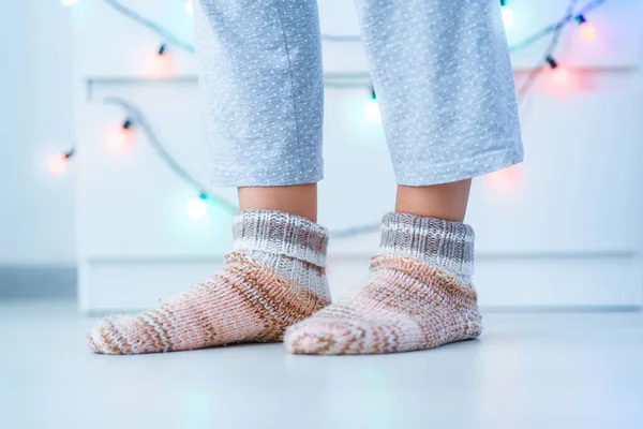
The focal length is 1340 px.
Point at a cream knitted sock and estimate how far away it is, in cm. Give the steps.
Position in the image: (235, 292)
Edges: (98, 352), (325, 247)
Size in the image = sqrt((325 - 98)^2 + (352 - 247)^2) = 250 px
Real size: about 24.6 cm
Depth = focal length * real size / size in the image = 1340 * 24.6 / 250 = 131.9 cm
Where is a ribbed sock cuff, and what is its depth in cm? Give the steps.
Position in the image: (280, 235)
Edges: (233, 224), (327, 246)
Size in the image = sqrt((327 - 233)^2 + (246 - 224)^2) = 97 px
Real size: about 9.6 cm
Depth = focal length * real size / size in the image = 1340 * 9.6 / 97 = 132.6 cm
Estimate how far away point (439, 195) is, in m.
1.281
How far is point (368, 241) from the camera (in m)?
1.823
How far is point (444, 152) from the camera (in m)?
1.224
